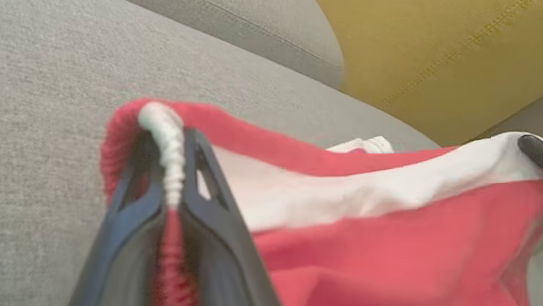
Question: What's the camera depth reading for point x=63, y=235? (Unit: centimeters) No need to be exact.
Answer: 13

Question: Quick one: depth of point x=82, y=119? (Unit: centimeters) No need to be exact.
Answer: 17

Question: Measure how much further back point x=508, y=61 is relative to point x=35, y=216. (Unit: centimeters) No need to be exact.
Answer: 60

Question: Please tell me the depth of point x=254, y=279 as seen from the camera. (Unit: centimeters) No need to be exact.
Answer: 7

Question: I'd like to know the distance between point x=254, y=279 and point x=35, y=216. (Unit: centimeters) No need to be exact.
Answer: 9

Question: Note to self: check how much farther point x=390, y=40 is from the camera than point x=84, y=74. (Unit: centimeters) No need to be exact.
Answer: 55

